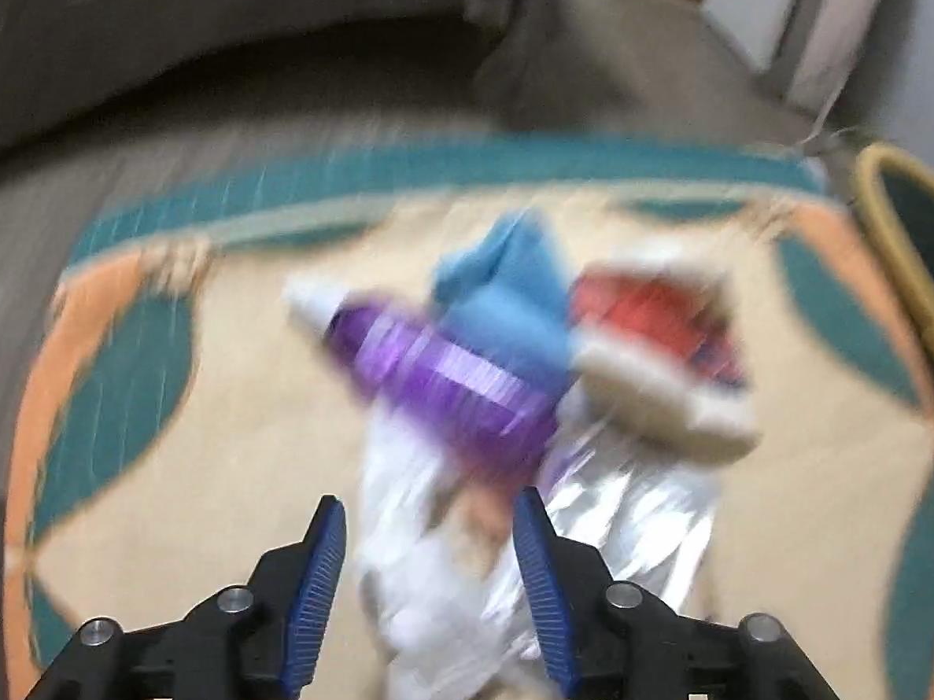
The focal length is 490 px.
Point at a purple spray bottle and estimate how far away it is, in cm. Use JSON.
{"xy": [499, 422], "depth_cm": 14.8}
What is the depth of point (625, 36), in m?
0.793
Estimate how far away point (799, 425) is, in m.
0.174
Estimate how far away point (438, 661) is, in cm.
14.3
